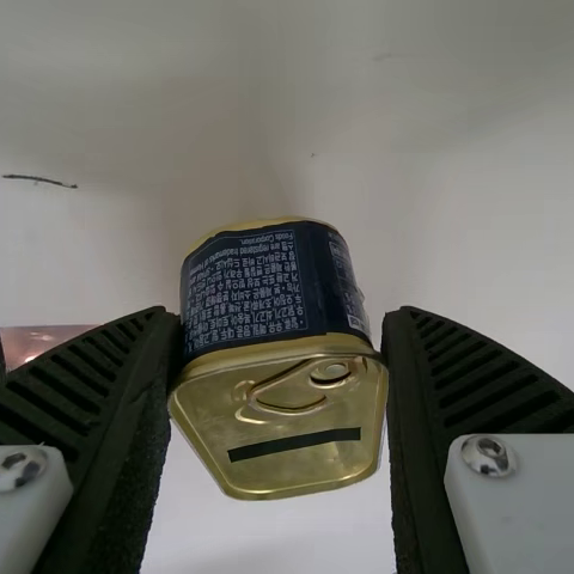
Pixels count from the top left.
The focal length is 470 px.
> length the gold tin at x=278, y=417 please
approximately 83 mm
> the gold tin at x=278, y=417 broader than 90 mm
True or false?
false
> Estimate how far from the lens the gold tin at x=278, y=417 is.
approximately 122 mm
